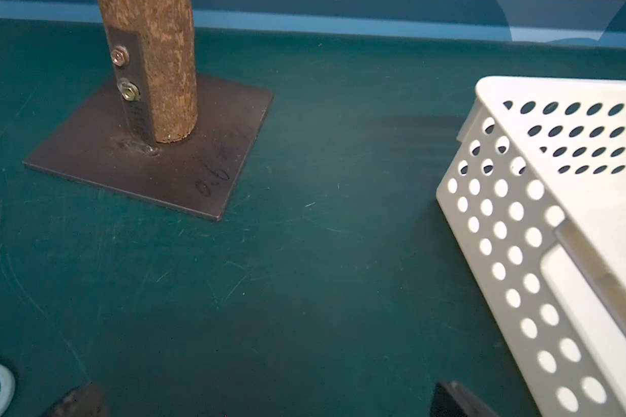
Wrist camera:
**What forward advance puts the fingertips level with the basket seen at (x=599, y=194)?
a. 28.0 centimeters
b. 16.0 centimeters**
b

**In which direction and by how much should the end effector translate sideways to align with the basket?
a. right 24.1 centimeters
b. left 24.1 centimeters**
a

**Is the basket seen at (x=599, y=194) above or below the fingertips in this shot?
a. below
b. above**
b

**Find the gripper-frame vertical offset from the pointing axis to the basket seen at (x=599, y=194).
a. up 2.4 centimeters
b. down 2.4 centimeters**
b

